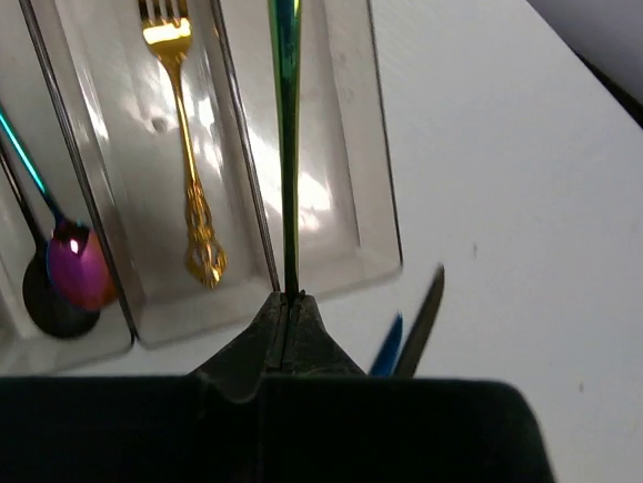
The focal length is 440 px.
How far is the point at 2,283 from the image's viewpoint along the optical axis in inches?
9.86

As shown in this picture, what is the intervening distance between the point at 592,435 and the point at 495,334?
191 millimetres

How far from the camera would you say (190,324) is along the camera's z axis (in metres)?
0.292

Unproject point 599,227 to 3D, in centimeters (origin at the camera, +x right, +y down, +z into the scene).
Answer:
(24.7, -1.3, 39.2)

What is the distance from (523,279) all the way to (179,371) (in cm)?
29.0

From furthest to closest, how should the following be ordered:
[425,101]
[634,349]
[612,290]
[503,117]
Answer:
1. [634,349]
2. [612,290]
3. [503,117]
4. [425,101]

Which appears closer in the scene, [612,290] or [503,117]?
[503,117]

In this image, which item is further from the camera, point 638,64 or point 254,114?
point 638,64

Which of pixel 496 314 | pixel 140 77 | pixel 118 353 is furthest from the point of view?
pixel 496 314

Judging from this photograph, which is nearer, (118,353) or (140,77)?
(140,77)

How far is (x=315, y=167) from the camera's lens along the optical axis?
29.8 centimetres

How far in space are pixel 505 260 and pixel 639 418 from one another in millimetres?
275

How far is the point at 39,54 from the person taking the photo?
0.767 ft

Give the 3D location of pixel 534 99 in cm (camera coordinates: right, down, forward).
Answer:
(16.5, -11.0, 34.3)

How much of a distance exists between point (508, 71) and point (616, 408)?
0.365 meters

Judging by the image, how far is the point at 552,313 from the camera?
39.6cm

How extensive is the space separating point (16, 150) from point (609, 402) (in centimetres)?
55.5

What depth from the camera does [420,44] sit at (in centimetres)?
30.5

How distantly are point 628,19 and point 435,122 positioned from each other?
15.0cm

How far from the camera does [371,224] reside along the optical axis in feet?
1.051

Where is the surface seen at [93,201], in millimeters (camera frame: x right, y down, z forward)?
(-136, -24, 255)

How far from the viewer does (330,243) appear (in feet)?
1.028

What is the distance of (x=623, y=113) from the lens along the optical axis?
0.374 m
